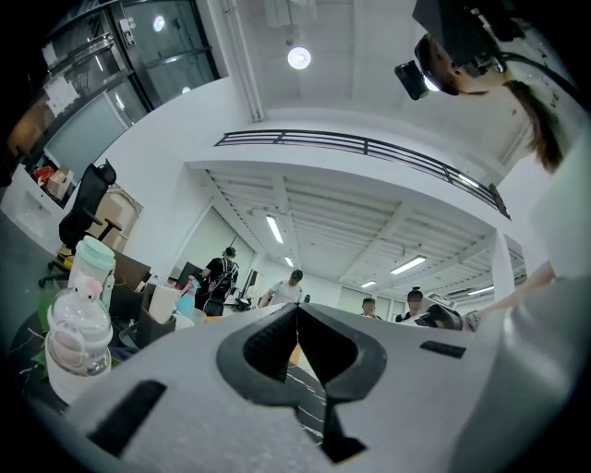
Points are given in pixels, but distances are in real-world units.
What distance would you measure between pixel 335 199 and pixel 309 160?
86.5 cm

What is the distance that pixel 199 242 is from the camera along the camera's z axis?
328.6 centimetres

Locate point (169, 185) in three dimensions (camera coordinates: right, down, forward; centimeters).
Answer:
(-238.6, -95.7, 201.4)

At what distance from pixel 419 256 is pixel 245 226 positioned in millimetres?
4789

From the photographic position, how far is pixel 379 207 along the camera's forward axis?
6.504ft

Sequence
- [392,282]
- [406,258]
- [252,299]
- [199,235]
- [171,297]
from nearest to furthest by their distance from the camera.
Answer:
[171,297] < [406,258] < [199,235] < [392,282] < [252,299]

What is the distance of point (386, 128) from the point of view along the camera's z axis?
7.972 feet

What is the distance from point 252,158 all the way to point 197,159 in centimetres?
134.1

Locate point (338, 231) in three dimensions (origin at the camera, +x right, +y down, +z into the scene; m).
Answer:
(0.942, -0.096, 3.002)

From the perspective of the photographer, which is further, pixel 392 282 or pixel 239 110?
pixel 392 282

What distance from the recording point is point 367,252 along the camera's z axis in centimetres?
317.8

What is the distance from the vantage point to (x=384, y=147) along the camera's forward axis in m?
1.98

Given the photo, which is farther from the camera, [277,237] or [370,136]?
[277,237]

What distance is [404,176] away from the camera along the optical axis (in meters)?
1.33

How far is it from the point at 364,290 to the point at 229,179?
20.814 ft

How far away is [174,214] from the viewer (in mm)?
2311

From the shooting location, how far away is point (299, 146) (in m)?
1.76

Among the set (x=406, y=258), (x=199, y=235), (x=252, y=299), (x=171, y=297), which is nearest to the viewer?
(x=171, y=297)

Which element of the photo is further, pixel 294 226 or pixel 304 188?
pixel 294 226

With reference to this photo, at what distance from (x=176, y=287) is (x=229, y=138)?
3659 millimetres

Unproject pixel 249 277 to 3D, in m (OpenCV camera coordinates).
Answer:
(-2.012, 1.836, 5.800)

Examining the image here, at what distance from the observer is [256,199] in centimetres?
304.0

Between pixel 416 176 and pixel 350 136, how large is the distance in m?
1.45
